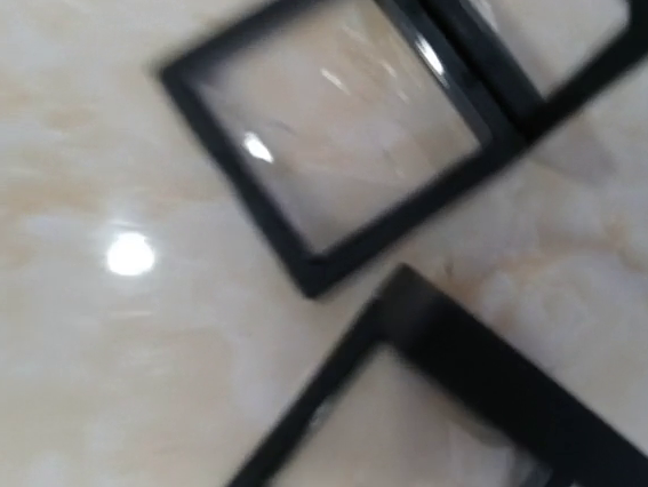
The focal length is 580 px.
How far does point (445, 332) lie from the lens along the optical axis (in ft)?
0.472

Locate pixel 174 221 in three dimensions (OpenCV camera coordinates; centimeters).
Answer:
(-3.9, -0.6, 14.8)

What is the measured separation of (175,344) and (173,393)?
0.50 inches

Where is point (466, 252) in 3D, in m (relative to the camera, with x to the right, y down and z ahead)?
(0.037, 0.002, 0.150)

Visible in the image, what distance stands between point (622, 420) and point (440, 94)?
0.338 ft

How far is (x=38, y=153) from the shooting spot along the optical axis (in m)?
0.148

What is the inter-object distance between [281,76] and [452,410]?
98 millimetres

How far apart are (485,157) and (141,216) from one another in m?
0.092

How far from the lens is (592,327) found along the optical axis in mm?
149

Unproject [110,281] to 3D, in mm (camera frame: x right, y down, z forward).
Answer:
(-55, 10, 146)

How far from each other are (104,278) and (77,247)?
0.44 inches

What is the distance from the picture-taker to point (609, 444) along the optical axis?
0.143m

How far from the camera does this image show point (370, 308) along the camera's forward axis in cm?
14.7

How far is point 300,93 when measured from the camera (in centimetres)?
15.3

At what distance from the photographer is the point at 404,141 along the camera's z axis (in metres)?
0.153

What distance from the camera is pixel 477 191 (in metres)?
0.152

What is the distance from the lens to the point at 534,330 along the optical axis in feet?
0.479
